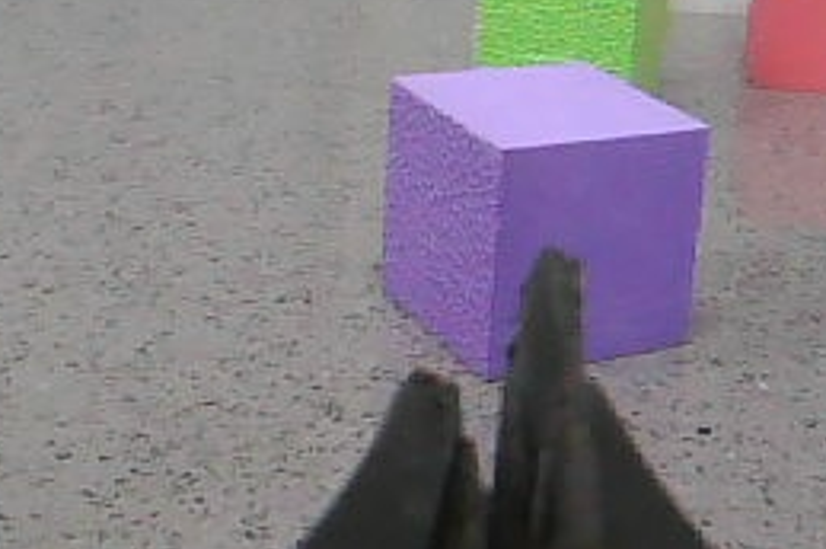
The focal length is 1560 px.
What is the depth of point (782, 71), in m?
0.646
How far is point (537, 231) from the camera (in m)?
0.369
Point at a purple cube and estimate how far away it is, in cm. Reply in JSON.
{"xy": [508, 161], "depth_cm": 35.9}
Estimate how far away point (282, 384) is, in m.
0.368
